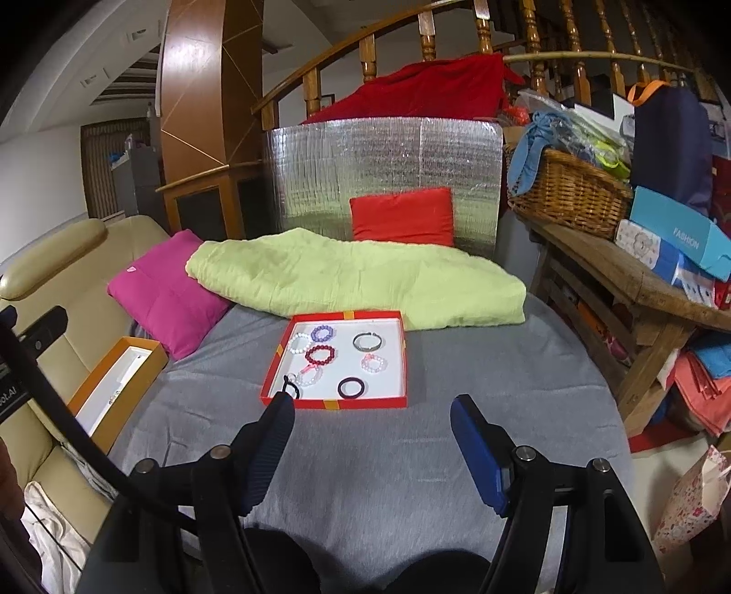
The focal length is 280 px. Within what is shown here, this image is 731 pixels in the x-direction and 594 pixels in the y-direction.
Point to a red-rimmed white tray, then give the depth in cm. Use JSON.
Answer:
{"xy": [402, 347], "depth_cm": 56.8}

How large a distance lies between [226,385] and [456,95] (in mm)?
1229

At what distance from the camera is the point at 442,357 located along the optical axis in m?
0.570

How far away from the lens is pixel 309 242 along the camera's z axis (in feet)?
2.963

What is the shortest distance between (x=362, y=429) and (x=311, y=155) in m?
1.068

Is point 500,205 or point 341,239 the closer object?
point 500,205

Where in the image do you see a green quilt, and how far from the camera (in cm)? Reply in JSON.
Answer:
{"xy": [357, 279], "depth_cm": 69.0}

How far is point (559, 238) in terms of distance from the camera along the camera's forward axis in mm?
630

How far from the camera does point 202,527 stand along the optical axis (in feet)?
0.148

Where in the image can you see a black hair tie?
[289, 387]

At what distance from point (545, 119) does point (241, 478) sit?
0.899m

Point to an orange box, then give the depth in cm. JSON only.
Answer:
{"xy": [151, 366], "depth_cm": 53.2}

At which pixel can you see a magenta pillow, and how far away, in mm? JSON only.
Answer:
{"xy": [169, 293], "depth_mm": 628}

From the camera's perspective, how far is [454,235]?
1.109 m

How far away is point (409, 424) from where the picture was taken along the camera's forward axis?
43.6 centimetres

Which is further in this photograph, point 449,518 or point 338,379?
point 338,379

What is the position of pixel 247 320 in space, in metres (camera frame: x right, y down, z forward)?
(-0.333, -0.005, 0.714)

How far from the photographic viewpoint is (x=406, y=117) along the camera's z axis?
2.861 feet

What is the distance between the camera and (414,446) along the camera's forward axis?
0.401 m

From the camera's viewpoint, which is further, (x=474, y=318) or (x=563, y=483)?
(x=474, y=318)

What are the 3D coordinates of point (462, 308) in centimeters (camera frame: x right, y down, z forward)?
(21.5, -3.2, 63.3)

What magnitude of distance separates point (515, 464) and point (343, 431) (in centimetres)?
39.7

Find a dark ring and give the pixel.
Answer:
(351,387)
